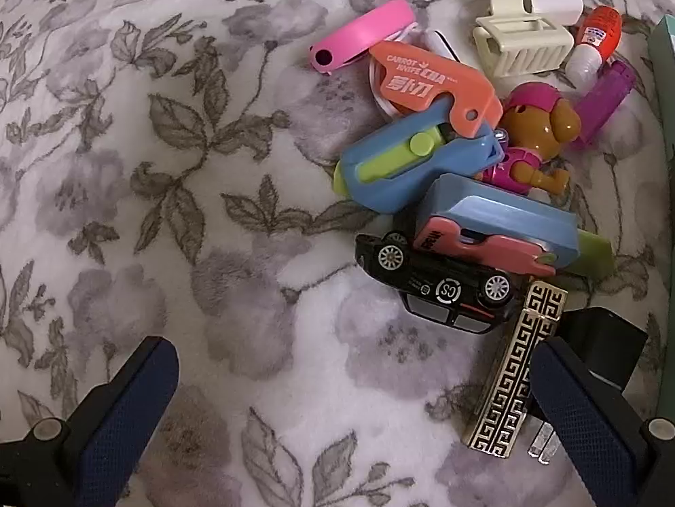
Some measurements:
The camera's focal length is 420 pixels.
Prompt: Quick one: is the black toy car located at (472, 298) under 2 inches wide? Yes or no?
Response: yes

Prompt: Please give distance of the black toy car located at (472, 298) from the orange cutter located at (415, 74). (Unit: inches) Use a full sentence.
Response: distance from the black toy car located at (472, 298) to the orange cutter located at (415, 74) is roughly 4.0 inches

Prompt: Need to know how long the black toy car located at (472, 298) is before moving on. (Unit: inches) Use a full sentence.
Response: Taking its longest dimension, the black toy car located at (472, 298) measures about 2.7 inches.

